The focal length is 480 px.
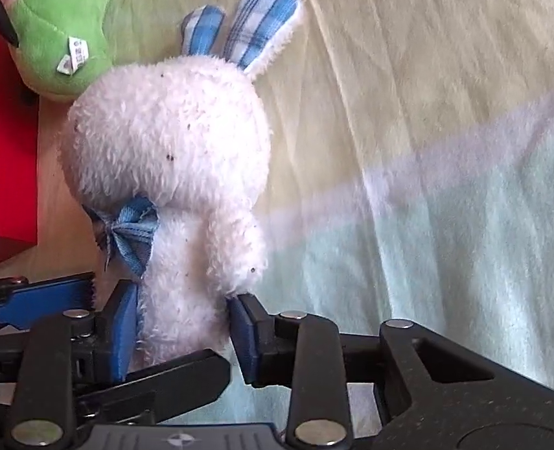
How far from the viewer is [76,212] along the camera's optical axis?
0.257 metres

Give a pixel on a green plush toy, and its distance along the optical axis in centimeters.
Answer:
[58,12], 22.4 centimeters

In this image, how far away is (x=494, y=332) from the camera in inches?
5.26

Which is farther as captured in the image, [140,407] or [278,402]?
[278,402]

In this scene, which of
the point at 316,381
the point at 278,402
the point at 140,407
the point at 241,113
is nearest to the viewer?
the point at 316,381

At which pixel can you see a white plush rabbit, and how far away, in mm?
(174,156), 128 mm

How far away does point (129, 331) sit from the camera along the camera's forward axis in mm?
116

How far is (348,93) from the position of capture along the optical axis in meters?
0.175

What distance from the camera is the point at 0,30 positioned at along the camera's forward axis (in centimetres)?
21.2

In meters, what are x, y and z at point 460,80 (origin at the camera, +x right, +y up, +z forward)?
(0.064, 0.047, 0.152)

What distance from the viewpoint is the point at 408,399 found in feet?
0.233

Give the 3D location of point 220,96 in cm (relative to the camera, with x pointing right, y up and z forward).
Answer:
(-1.6, 3.7, 13.5)

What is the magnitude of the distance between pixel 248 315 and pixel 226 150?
0.046 meters

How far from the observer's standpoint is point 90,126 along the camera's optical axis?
13.3cm

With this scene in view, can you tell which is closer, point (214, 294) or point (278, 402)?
point (214, 294)

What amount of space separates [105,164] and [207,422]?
112 mm

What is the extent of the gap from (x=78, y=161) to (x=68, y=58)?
0.121 metres

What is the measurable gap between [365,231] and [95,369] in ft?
0.332

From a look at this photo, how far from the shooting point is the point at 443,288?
145 mm
